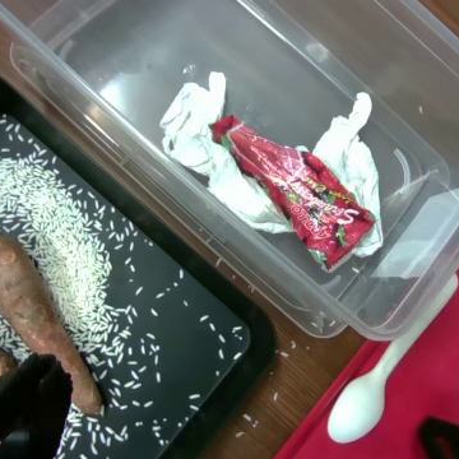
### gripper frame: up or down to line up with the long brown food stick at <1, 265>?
down

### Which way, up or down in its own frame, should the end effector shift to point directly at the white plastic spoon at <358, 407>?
down

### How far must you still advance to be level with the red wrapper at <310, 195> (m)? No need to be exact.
0.21 m

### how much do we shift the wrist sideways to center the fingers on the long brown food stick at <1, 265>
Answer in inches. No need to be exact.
left by 6 in

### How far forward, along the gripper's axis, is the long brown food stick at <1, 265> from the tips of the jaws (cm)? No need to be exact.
14 cm

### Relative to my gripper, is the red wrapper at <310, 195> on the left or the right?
right

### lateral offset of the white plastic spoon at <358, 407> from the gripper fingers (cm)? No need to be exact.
right by 7 cm

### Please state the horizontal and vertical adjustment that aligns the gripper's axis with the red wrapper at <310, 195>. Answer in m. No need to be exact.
right by 0.03 m, down by 0.04 m

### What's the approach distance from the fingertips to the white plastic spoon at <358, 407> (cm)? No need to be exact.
14 cm

